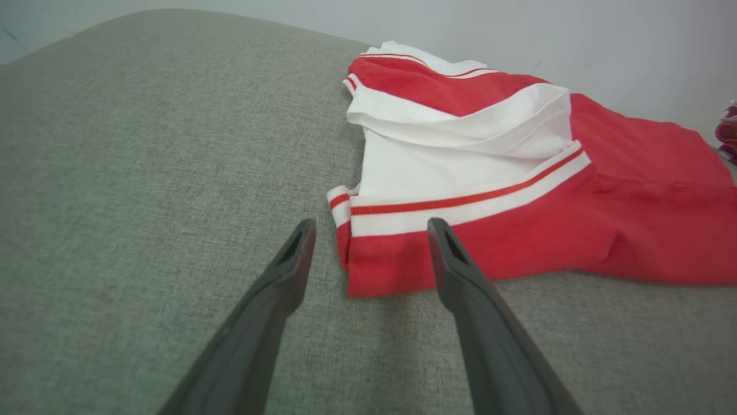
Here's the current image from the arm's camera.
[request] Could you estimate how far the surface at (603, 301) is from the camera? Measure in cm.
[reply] Roughly 13.6 cm from the viewpoint.
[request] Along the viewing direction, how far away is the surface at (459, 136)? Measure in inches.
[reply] The depth is 6.1 in.
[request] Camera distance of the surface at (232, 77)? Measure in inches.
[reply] 8.0 in.
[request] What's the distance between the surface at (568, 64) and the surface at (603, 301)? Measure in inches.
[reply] 20.9 in
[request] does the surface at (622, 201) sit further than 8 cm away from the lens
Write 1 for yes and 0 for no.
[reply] 1
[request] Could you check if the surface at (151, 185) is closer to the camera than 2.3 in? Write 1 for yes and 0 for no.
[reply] 0
